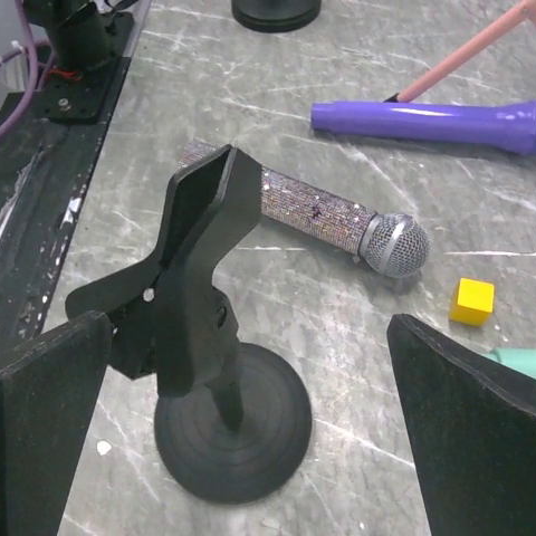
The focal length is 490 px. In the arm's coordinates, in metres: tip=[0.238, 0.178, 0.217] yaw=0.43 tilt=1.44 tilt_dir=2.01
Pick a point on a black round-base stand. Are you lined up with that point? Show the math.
Black round-base stand: pixel (201, 268)
Spot straight below the gripper: (270, 461)
Offset right in the picture ≈ -0.015 m
Offset up in the picture ≈ 0.020 m
Picture right, in the arm's axes = (cos(yaw), sin(yaw)) = (cos(0.43), sin(0.43)) = (0.909, 0.417)
Picture up, in the arm's axes = (-sin(yaw), cos(yaw)) = (-0.417, 0.909)
Move = offset right × picture right + offset up × picture up = -0.015 × (0.909, 0.417) + 0.020 × (-0.417, 0.909) = (-0.022, 0.012) m
New position = tip + move = (0.238, 0.178) + (-0.022, 0.012) = (0.216, 0.190) m
Length of the move = √((-0.022)² + 0.012²) = 0.025 m
Lined up (within 0.02 m)? 0.025 ≥ 0.02, so no
